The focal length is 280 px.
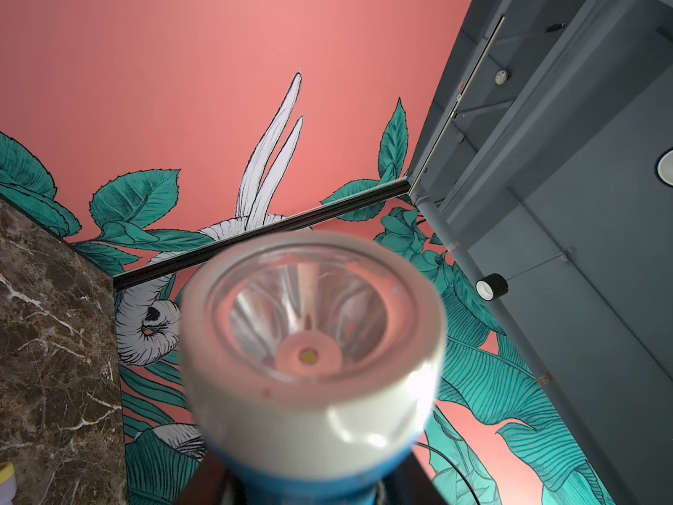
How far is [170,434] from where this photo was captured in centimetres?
62.9

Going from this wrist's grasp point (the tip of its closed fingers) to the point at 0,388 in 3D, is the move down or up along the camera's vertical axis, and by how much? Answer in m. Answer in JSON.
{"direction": "down", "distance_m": 0.115}

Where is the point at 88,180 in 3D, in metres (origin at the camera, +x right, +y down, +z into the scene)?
(-0.475, -0.130, 0.493)

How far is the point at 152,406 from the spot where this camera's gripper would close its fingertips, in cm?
76.1

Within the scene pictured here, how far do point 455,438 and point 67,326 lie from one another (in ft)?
2.782

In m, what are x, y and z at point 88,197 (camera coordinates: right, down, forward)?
(-0.502, -0.104, 0.521)

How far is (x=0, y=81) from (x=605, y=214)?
3.199 meters

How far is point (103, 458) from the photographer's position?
474mm

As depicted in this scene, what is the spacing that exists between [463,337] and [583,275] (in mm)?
2534

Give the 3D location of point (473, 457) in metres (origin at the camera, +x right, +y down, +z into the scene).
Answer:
(0.307, 0.434, 0.691)

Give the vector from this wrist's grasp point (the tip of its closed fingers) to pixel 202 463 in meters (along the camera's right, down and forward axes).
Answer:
(-0.017, -0.008, -0.040)

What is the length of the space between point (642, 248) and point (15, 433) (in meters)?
3.204

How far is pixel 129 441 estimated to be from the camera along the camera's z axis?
61.2 cm

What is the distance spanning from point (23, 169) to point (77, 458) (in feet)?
1.488

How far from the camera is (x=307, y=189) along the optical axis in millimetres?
831

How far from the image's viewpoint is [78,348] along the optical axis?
48.6 centimetres

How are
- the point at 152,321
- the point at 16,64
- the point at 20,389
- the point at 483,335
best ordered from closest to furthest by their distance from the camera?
the point at 16,64
the point at 20,389
the point at 152,321
the point at 483,335

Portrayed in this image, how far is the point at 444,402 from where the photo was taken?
73.5 centimetres

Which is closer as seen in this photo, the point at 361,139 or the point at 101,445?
the point at 101,445

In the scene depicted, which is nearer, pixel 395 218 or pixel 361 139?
pixel 361 139

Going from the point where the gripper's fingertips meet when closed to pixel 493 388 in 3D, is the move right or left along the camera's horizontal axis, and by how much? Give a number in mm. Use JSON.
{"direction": "right", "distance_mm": 397}

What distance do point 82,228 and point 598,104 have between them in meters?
2.927

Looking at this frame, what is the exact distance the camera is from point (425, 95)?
0.759 metres

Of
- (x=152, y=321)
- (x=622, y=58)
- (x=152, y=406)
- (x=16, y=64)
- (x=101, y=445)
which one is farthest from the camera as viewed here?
(x=622, y=58)

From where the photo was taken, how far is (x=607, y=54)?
5.834 ft

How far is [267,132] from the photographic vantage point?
2.002ft
